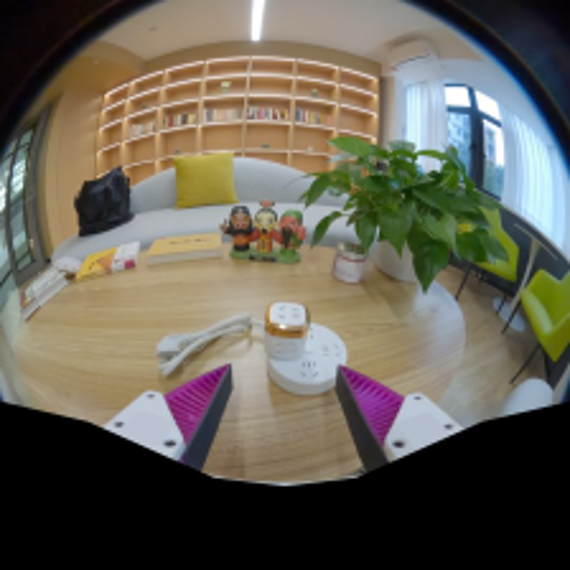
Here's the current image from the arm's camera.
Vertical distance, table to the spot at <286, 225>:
3.4 inches
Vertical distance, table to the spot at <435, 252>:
5.4 inches
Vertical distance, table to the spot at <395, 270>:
1.0 inches
